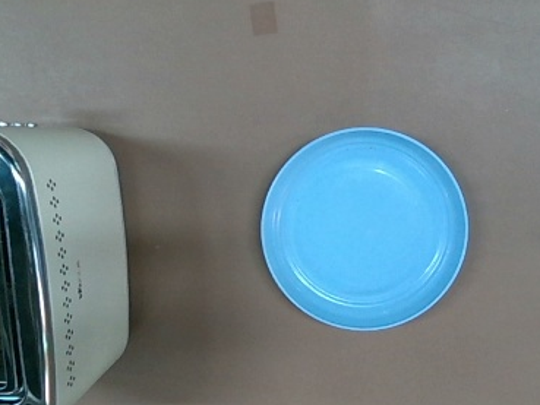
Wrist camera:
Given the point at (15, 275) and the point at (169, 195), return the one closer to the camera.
point at (15, 275)
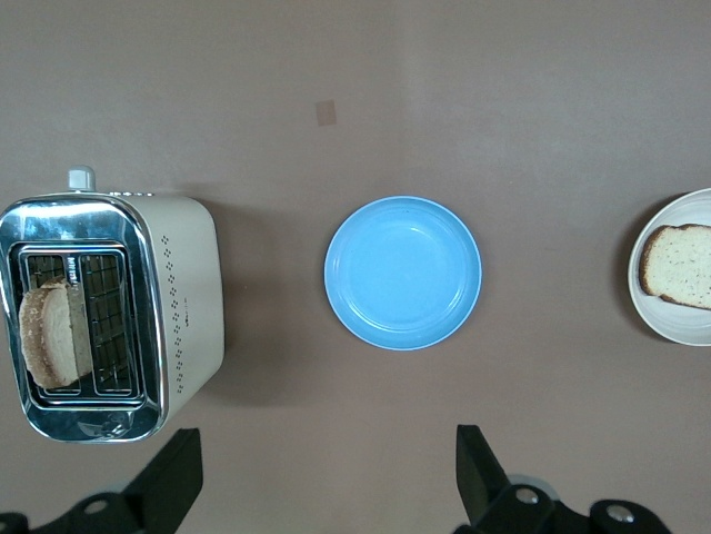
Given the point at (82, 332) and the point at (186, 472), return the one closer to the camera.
point at (186, 472)
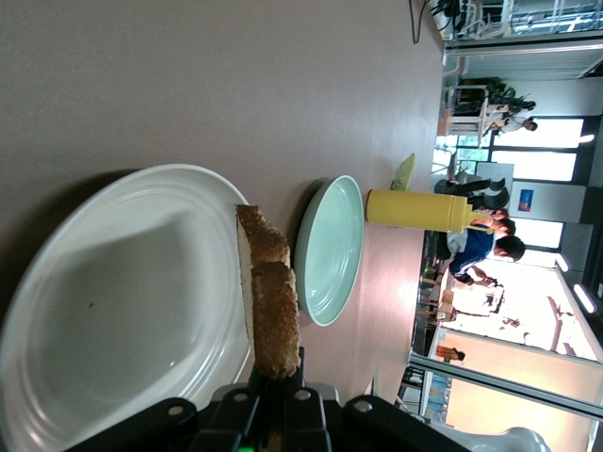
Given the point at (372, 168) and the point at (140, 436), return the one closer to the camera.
point at (140, 436)
